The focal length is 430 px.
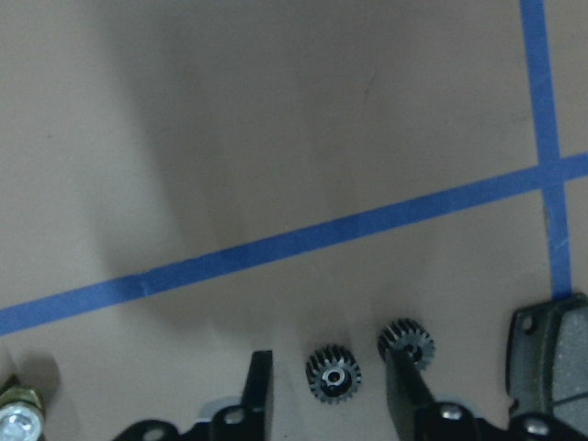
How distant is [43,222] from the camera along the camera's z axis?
0.503 ft

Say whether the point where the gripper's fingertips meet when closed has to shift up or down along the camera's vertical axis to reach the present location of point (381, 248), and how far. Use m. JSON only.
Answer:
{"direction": "up", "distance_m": 0.047}

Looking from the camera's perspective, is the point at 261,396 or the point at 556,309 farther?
the point at 556,309

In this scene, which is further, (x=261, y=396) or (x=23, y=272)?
(x=23, y=272)

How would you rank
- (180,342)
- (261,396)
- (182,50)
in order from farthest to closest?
(180,342) → (182,50) → (261,396)

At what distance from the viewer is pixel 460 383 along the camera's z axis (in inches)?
7.58

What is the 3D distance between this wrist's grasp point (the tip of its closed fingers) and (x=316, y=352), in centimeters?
1.9

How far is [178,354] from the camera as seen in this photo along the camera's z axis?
170mm

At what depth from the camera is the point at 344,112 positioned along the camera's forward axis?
0.161 m

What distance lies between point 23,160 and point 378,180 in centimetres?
12.9

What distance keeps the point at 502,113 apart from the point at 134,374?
0.180 metres

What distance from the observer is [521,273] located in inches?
7.31

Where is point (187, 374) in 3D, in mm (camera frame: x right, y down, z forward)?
(-44, 62, 173)

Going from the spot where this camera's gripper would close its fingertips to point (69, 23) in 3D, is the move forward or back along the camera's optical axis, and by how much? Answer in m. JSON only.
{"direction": "back", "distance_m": 0.018}

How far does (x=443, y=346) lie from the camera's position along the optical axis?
187 mm

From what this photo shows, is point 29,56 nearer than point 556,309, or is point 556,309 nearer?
point 29,56

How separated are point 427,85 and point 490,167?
0.140 feet

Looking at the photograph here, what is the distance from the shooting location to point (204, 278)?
0.544 feet

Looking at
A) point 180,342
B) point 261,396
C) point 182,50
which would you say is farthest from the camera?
point 180,342

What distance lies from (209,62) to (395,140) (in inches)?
2.94

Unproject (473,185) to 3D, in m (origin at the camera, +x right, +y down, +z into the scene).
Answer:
(0.072, -0.015, 0.174)

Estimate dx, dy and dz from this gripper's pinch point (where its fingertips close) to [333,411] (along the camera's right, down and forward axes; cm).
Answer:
(0.4, 2.5, 2.5)

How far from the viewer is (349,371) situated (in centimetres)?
17.6

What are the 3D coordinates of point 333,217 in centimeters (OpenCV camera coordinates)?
(1.4, -0.2, 16.8)

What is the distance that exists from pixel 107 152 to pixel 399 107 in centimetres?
10.9

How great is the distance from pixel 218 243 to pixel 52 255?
0.060m

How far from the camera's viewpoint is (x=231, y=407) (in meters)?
0.114
